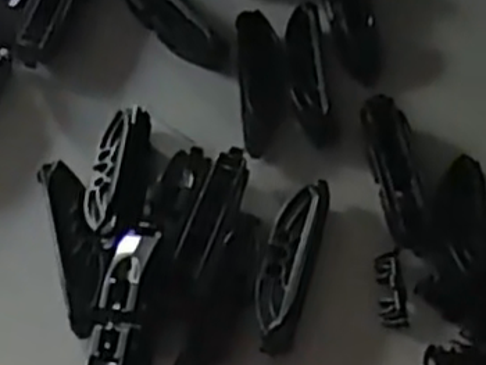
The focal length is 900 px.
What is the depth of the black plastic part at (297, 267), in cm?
37.1
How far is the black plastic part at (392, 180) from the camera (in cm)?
39.2
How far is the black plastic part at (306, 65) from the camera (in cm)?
41.5
